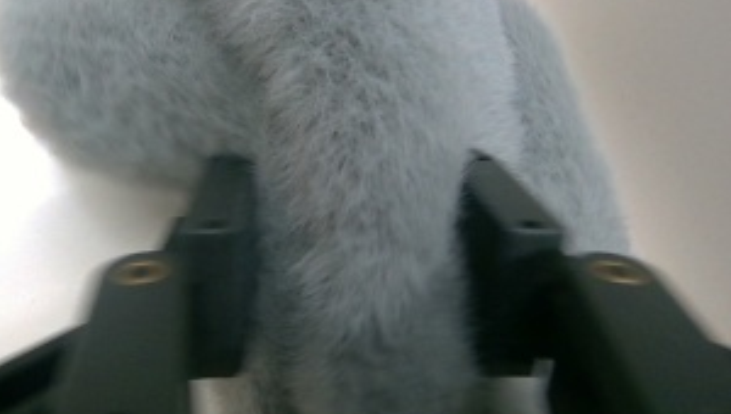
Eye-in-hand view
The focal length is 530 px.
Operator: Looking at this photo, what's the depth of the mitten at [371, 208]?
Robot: 0.090 meters
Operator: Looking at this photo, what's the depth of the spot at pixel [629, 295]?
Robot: 0.074 meters
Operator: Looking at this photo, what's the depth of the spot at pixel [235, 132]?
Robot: 0.098 meters
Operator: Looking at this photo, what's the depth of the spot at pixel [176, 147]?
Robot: 0.101 meters
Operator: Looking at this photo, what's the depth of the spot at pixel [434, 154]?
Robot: 0.095 meters
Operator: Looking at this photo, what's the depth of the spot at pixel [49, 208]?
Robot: 0.134 meters
